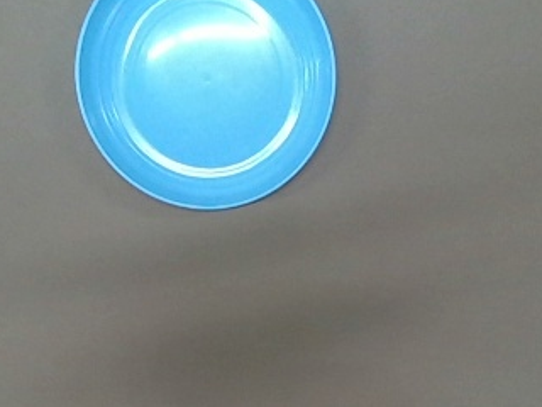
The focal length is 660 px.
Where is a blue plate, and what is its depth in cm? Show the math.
Position in the image: (207, 70)
Endpoints: (77, 74), (334, 74)
Span in the image = 334 - 77 = 257 px
Physical span ≈ 19.6 cm
Depth = focal length * physical span / span in the image = 660 * 19.6 / 257 = 50.3 cm
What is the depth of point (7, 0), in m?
0.501
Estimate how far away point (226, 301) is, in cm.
57.4
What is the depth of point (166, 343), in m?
0.584
